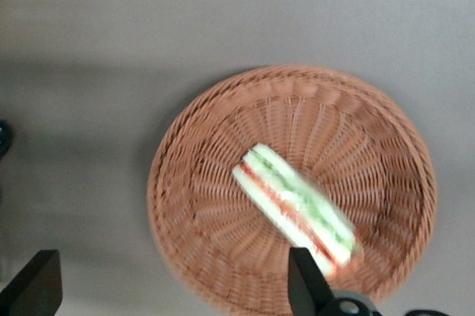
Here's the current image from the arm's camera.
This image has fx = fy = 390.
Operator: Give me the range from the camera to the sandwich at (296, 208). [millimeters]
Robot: 356
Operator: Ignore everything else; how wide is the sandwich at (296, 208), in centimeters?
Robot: 5.0
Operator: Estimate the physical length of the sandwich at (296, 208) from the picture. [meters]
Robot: 0.144
